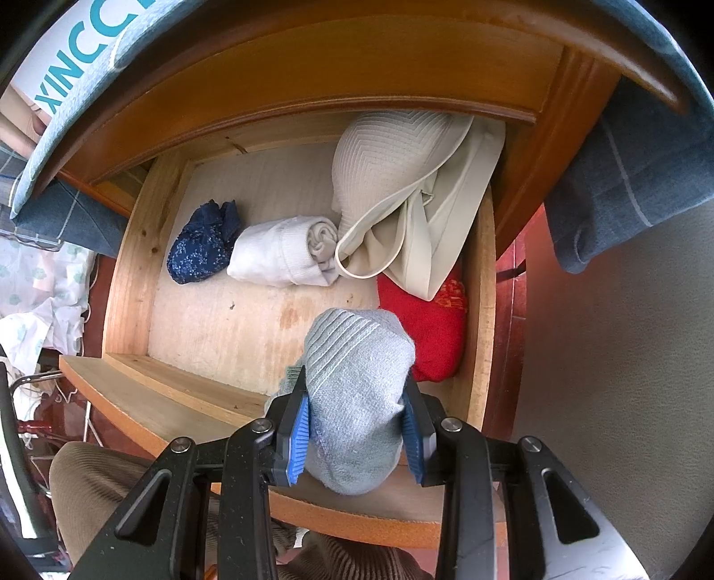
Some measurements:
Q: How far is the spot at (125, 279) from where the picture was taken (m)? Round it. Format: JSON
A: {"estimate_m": 0.23}
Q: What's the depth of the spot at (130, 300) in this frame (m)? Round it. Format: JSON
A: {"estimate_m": 0.24}
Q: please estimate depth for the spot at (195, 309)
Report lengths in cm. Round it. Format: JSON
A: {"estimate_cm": 26}
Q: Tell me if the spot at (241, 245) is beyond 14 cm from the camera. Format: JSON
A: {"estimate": true}
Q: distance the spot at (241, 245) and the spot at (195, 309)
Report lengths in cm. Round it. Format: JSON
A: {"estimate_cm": 11}
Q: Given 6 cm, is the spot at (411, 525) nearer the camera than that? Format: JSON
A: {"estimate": false}
